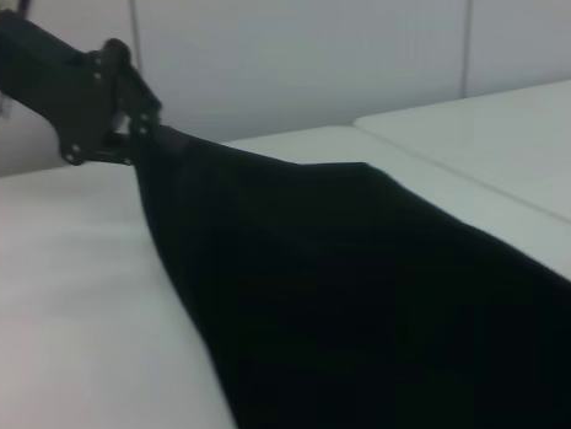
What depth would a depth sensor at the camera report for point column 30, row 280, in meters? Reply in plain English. From the viewpoint of this photo, point column 30, row 280 is 0.506 meters away.
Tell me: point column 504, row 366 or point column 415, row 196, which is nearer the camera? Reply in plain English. Measured from the camera, the closer of point column 504, row 366 and point column 415, row 196 is point column 504, row 366.
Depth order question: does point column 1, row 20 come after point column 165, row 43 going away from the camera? no
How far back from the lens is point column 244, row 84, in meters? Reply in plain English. Measured from the camera, point column 244, row 84 is 0.827 meters away.
